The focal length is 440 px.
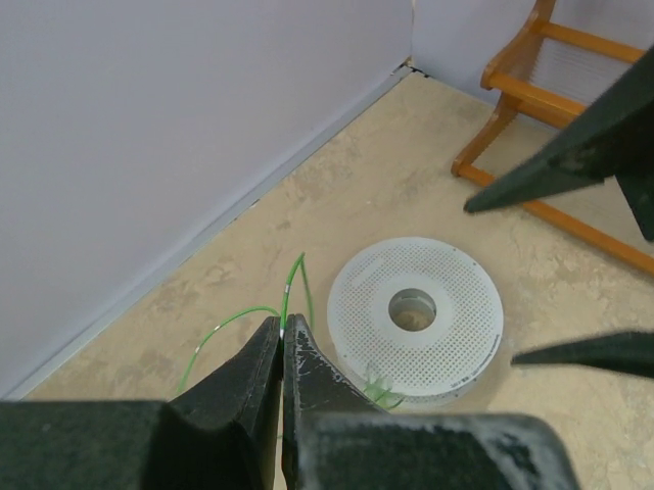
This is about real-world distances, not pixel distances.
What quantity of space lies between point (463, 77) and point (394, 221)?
0.339 metres

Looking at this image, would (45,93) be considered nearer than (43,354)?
Yes

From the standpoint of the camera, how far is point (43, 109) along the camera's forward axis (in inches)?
17.64

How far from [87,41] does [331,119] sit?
1.436 feet

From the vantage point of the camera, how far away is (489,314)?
19.73 inches

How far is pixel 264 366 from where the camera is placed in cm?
9.6

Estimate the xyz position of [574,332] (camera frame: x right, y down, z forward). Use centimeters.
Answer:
(30.3, 10.7, 54.6)

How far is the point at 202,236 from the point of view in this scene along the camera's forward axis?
69.8 centimetres

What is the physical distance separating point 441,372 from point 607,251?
0.293 metres

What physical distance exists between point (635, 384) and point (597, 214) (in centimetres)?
23.1

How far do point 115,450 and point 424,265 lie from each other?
532mm

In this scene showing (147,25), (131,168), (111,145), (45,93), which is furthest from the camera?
(131,168)

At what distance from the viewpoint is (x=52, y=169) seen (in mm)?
488

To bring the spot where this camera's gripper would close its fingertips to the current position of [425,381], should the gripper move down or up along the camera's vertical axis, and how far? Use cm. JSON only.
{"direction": "down", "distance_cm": 11.9}

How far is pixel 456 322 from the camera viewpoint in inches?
19.73

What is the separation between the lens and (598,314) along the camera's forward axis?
554mm

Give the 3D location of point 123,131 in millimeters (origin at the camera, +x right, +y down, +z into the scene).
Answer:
(-250, -140, 527)

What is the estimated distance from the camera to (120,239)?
0.609 meters

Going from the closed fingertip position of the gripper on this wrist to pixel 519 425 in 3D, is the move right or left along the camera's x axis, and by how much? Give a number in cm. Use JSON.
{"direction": "right", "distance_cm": 2.9}

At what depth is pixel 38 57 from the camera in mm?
420

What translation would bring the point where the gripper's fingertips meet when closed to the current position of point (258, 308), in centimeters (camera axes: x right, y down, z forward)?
(-8.3, 6.3, 46.4)

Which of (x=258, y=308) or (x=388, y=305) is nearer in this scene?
(x=388, y=305)

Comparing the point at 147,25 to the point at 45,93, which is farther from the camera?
the point at 147,25

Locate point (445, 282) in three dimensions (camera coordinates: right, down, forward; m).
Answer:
(0.140, 0.045, 0.530)

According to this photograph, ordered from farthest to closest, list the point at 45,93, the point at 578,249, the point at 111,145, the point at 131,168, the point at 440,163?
the point at 440,163
the point at 578,249
the point at 131,168
the point at 111,145
the point at 45,93

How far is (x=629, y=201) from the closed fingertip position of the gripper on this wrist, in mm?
187

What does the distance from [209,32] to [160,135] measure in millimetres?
144
